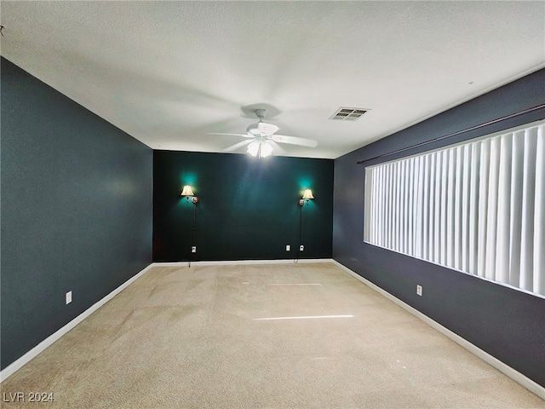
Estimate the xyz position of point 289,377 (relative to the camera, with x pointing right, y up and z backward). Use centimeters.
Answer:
(13, -140, -187)

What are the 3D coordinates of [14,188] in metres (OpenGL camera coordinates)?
(-2.11, 0.13, -1.88)

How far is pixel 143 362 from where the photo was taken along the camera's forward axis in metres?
2.01

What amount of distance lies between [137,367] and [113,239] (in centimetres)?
204

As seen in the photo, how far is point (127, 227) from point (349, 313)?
143 inches

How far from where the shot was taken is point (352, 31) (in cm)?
142

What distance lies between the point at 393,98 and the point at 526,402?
2.66 m

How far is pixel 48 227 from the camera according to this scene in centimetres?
222

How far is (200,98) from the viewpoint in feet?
7.71

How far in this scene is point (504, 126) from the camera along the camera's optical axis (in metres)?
1.98

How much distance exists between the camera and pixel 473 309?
2.23m

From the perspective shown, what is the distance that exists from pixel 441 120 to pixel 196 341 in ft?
11.7

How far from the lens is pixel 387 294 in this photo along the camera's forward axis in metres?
3.50

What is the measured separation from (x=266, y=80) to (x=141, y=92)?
1.27 m

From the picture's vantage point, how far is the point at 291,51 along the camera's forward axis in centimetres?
161

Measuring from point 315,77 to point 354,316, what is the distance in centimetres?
275

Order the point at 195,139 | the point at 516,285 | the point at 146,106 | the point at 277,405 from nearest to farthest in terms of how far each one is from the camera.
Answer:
the point at 277,405 < the point at 516,285 < the point at 146,106 < the point at 195,139

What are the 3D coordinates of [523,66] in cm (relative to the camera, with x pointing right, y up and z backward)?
(189, 104, -174)

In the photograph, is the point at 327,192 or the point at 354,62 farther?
the point at 327,192

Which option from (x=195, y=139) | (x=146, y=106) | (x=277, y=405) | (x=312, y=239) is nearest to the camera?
(x=277, y=405)

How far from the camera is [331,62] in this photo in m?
1.73

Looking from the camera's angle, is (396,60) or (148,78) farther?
(148,78)
